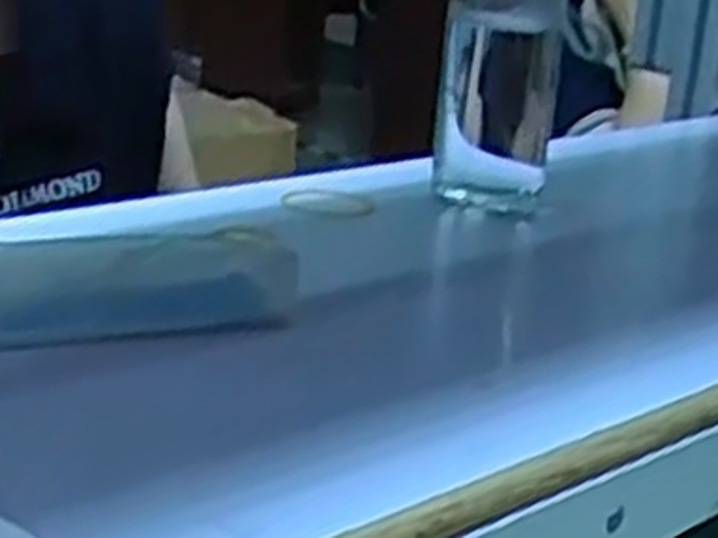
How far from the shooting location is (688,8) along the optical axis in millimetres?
1084

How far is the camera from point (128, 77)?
3.488 ft

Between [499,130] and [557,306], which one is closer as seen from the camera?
[499,130]

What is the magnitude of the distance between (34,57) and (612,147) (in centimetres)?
42.6

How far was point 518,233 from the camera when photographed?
730mm

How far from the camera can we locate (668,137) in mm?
1065

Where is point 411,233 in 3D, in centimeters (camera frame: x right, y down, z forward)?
(2.7, -1.8, 72.9)

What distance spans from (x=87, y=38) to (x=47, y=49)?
0.032 m

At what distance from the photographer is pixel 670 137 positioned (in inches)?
41.98

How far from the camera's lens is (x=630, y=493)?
0.497m

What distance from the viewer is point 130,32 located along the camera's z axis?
106.1 centimetres

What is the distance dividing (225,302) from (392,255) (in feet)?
0.556

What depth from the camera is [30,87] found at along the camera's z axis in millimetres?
1016

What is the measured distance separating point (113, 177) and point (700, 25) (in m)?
0.453

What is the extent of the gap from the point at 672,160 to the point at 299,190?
0.430 m

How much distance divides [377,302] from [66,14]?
0.411 meters

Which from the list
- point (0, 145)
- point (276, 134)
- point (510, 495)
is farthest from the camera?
point (276, 134)

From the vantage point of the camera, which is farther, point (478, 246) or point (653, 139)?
point (653, 139)

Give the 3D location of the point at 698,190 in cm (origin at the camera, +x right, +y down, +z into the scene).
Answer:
(25.6, -5.9, 107.4)

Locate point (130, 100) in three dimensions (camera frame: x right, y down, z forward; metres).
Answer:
(-0.169, -0.125, 1.065)

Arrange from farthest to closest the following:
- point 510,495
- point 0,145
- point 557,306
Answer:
point 557,306
point 0,145
point 510,495

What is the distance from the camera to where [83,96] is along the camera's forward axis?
103.9 centimetres

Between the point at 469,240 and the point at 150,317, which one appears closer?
the point at 150,317
